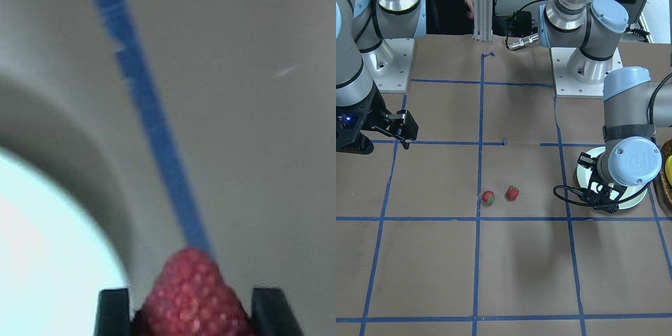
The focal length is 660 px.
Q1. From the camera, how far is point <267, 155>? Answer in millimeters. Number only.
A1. 254

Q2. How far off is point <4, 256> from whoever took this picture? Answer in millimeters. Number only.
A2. 260

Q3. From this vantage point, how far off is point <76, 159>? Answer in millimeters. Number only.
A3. 245

